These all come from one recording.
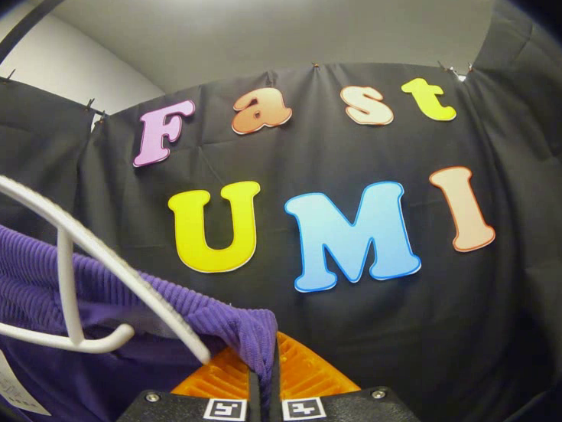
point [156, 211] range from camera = 32 inches
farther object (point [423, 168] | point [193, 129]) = point [193, 129]
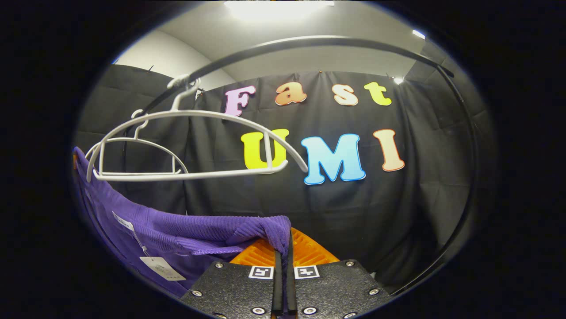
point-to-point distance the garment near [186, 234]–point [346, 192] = 31 inches
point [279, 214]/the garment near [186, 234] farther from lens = point [279, 214]
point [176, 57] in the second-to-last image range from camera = 67 inches
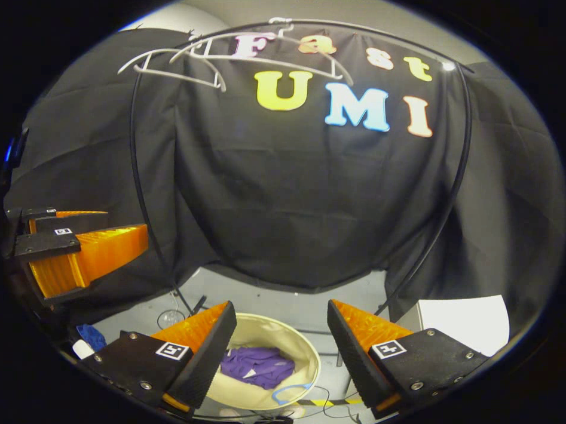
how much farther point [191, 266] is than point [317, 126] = 8 inches
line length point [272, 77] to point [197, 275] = 58 inches
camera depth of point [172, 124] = 35 inches
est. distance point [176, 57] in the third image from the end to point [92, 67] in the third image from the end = 33 inches
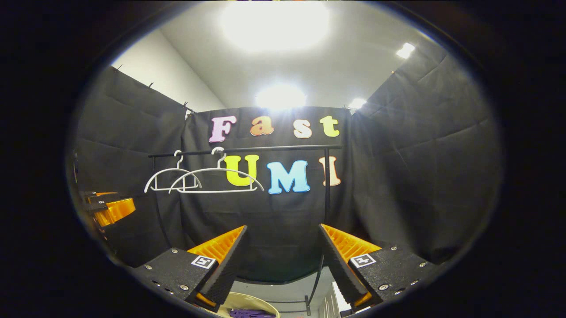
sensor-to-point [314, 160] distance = 50 inches
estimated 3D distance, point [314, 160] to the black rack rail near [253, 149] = 34 inches
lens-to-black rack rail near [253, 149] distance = 20 inches
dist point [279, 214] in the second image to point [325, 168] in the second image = 16 inches
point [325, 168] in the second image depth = 31 inches
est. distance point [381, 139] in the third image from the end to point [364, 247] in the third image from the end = 31 inches
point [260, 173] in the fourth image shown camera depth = 48 inches
